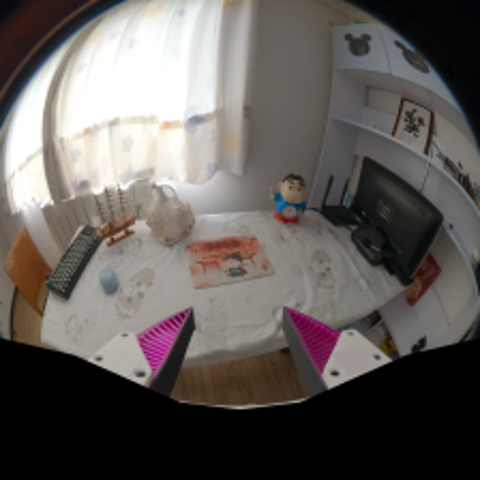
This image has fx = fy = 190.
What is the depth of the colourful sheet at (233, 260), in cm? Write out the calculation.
Physical size ≈ 26.2 cm
Edge pixels: (188, 266), (265, 256)
Apparent size = √((265 - 188)² + (266 - 256)²) = 78 px
Depth = focal length · physical size / apparent size = 190 · 26.2 / 78 = 63.8 cm
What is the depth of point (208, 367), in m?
0.960
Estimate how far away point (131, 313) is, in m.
0.413
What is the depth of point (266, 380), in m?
0.916
